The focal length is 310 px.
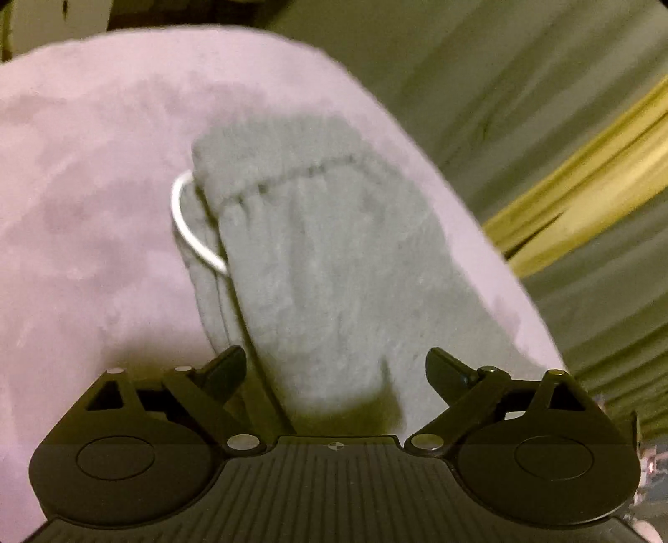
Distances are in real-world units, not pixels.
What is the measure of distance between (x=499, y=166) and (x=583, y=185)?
340 millimetres

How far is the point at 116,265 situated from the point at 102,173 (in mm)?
86

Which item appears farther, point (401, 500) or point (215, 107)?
point (215, 107)

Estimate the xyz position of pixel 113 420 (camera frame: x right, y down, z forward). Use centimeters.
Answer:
(-5.5, 3.5, 5.6)

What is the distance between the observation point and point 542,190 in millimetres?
896

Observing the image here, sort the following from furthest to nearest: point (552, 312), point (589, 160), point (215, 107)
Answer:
point (552, 312) → point (589, 160) → point (215, 107)

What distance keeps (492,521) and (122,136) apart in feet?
1.05

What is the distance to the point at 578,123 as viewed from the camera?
729mm

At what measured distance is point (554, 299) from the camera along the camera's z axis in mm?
1088

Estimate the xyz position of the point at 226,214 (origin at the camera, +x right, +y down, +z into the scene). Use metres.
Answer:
(-0.075, -0.042, 0.200)

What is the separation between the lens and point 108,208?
178 millimetres

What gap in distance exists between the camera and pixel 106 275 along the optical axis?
0.529ft

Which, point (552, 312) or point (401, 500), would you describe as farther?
point (552, 312)

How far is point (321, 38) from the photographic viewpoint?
1160 millimetres

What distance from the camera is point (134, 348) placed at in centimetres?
15.4

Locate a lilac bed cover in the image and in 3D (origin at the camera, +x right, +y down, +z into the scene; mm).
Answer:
(92, 209), at (-178, -49, 170)

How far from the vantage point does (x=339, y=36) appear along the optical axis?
111.0cm

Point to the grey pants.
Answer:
(317, 251)

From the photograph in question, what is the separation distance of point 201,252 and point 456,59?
118.9 cm
